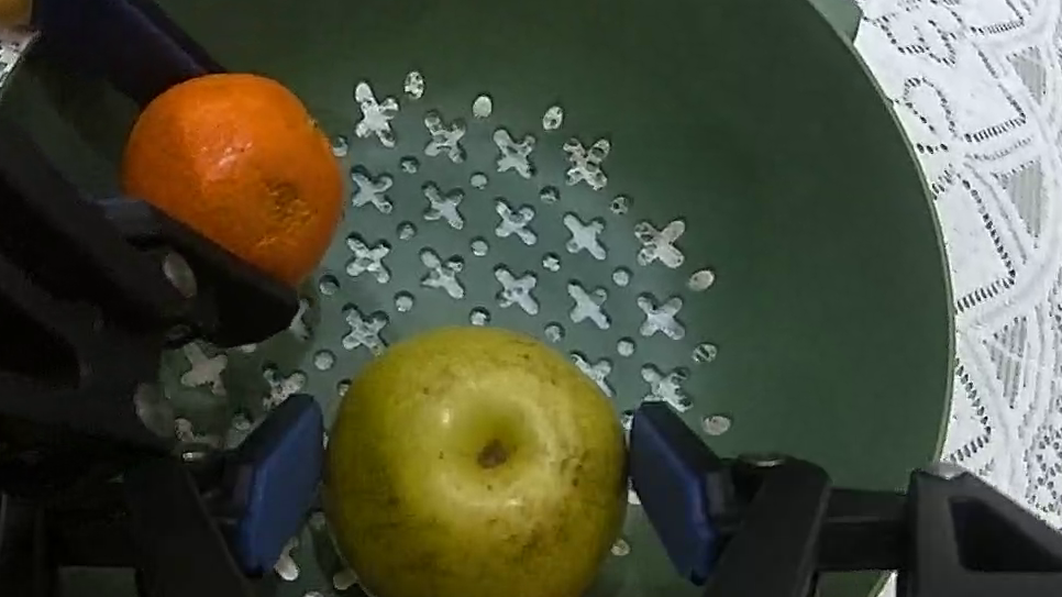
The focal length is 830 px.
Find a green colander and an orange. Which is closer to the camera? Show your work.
Green colander: pixel (610, 130), depth ~ 23.5 cm
Orange: pixel (231, 154), depth ~ 14.2 cm
Comparison: 14.2 < 23.5
Answer: orange
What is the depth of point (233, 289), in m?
0.13
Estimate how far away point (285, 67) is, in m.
0.21
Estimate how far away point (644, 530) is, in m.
0.20
